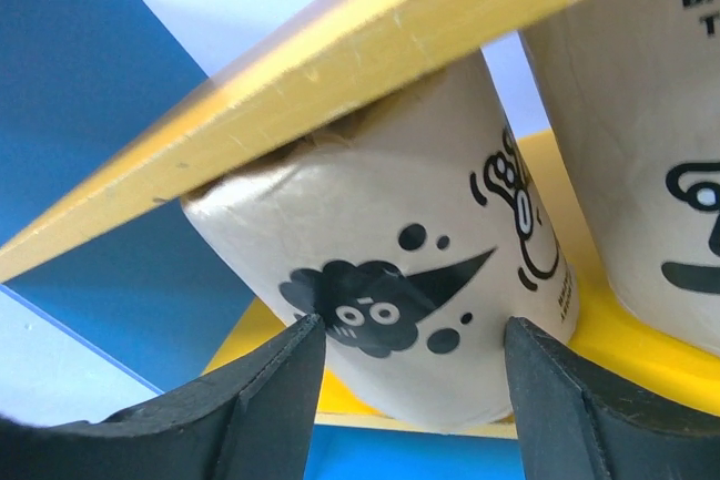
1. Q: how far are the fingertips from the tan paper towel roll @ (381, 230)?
1.5 inches
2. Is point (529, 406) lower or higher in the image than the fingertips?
lower
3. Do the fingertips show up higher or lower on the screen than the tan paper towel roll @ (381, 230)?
lower
